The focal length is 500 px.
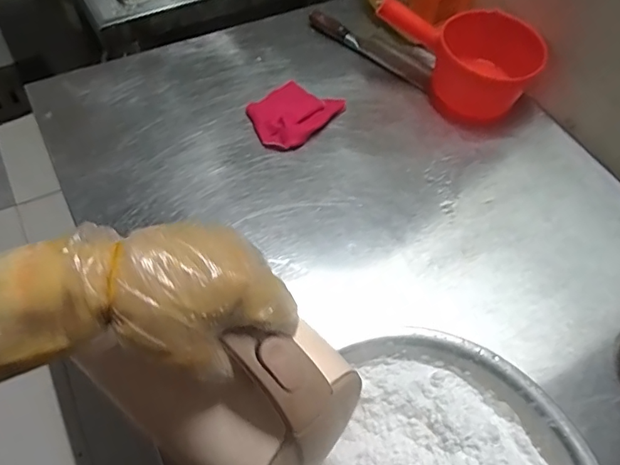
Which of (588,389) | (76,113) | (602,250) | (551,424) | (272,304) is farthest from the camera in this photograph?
(76,113)

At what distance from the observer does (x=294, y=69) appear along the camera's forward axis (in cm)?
91.6

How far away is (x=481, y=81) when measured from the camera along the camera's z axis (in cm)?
86.7

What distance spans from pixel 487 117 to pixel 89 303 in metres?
0.796

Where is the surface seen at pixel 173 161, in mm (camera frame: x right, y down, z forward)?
(-215, -112, 786)

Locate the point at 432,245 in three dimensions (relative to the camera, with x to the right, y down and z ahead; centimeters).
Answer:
(17.9, 1.9, 72.8)

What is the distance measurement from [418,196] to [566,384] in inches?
13.07

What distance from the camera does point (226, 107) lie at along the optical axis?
2.832 feet

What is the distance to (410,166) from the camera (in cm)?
81.2

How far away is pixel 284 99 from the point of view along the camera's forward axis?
0.864 meters

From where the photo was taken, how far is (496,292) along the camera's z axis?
0.691 m

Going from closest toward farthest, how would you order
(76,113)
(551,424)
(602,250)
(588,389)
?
(551,424)
(588,389)
(602,250)
(76,113)

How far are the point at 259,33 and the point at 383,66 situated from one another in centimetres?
24.7

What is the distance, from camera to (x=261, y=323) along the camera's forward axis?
29.6cm

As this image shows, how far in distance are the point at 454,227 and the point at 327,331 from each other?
0.264 m

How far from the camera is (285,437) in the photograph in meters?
0.328

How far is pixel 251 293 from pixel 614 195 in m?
0.728

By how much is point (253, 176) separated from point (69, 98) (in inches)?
13.88

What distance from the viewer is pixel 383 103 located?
891 millimetres

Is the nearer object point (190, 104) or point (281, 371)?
point (281, 371)

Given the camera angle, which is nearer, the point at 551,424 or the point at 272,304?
the point at 272,304

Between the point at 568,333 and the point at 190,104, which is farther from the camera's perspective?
the point at 190,104

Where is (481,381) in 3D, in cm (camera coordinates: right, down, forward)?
(18.5, 16.1, 53.3)
